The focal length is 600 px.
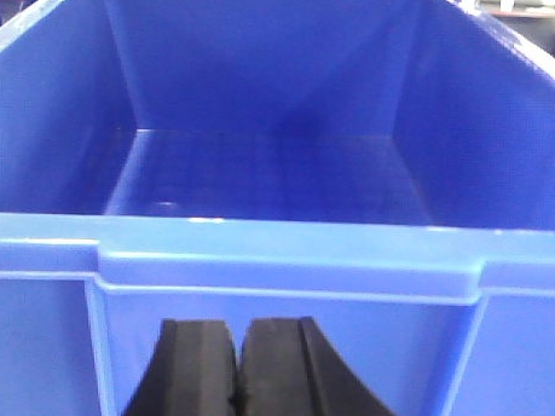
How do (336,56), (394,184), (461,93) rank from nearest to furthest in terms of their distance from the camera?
1. (461,93)
2. (394,184)
3. (336,56)

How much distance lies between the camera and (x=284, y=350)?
99 millimetres

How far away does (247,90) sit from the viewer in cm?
63.9

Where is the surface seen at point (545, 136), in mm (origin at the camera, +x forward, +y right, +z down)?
(357, 154, -42)

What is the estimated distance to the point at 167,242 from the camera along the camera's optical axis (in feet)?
0.630

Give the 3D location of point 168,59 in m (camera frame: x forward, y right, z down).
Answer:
(0.621, -0.114, -0.156)

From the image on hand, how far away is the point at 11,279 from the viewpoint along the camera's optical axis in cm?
20.5

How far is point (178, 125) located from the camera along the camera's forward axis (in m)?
0.655

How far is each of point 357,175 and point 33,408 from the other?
15.86 inches

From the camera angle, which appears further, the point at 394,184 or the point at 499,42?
the point at 394,184

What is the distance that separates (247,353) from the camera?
9.7 cm

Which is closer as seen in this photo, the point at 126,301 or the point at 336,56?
the point at 126,301

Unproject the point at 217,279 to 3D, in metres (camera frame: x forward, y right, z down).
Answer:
(0.191, -0.019, 0.023)

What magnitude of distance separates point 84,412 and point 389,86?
49.0cm

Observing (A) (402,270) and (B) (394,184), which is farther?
(B) (394,184)

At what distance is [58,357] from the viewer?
0.230m

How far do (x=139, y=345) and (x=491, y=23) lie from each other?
37.9 cm

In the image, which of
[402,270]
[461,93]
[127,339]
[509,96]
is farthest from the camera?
[461,93]

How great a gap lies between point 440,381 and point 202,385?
0.566ft

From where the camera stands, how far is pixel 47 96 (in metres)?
0.434

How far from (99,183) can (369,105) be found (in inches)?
11.68

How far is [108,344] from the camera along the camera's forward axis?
0.220 m

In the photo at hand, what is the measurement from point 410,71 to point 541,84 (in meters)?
0.262
